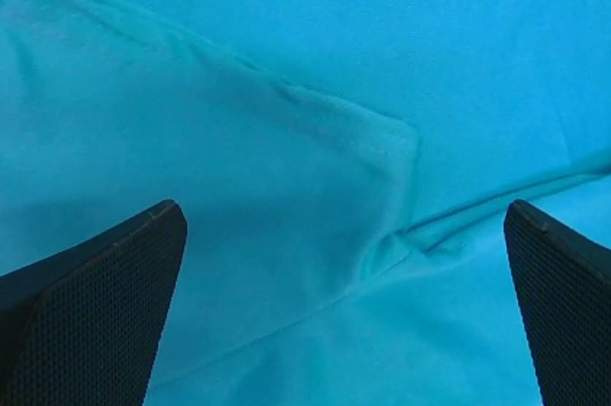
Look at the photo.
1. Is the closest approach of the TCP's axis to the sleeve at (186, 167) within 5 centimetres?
no
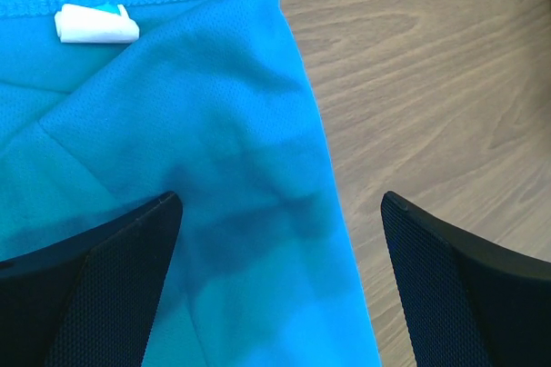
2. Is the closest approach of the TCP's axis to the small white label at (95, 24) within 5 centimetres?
no
